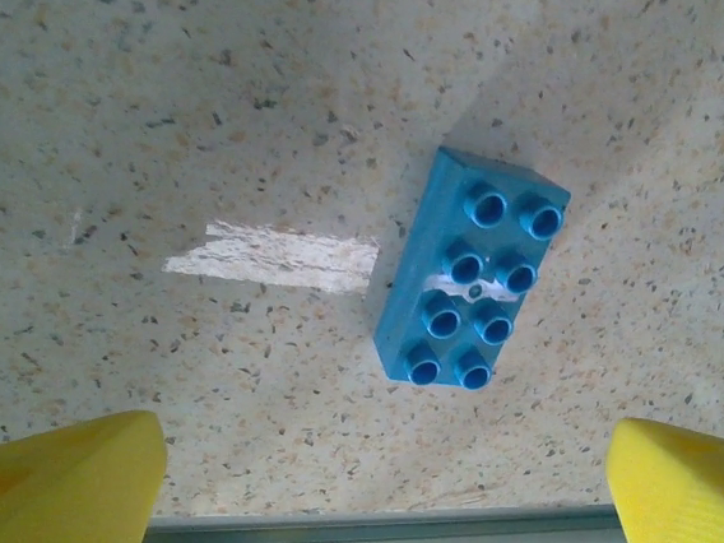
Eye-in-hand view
The picture puts the metal rail located at (x=377, y=538) at a depth of 20.8 cm.
Relative to the camera, point (x=672, y=309) is deeper than the light blue lego located at (x=469, y=272) by 5.2 cm.
Relative to the camera, point (x=8, y=428) sits at a depth of 14.6 cm.
The distance from the camera to point (x=409, y=68) comes out to 12.0 cm.
Seen from the camera, point (x=575, y=59) lies at a depth of 12.7 cm.
